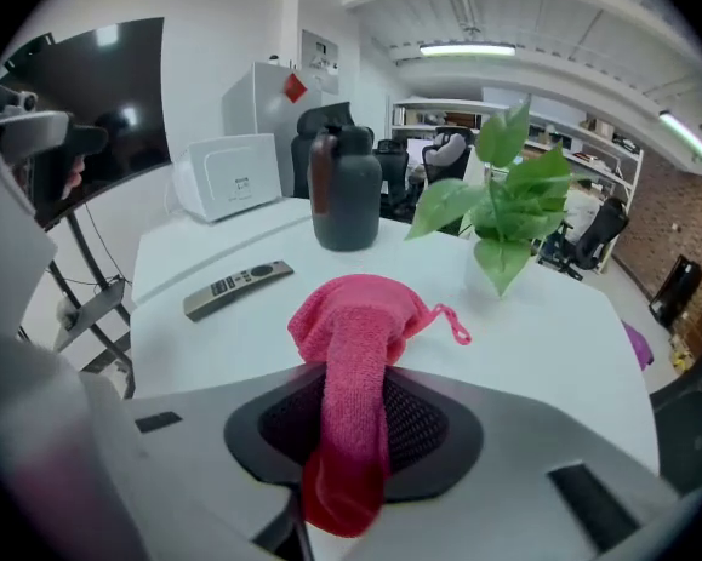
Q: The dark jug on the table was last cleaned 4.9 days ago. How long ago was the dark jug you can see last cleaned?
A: 4.9 days ago
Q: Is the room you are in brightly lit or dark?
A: Brightly lit
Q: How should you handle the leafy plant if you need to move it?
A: Hold it gently by its container and avoid pulling or bending the leaves.
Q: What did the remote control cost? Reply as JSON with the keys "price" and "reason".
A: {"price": null, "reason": "The photo doesn't show what the remote control cost, so I can't tell."}
Q: The pink cloth at column 353, row 366 and the slim pale remote control at column 238, row 288: distance in centimeters? No need to be exact. Format: JSON
A: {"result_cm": 22}
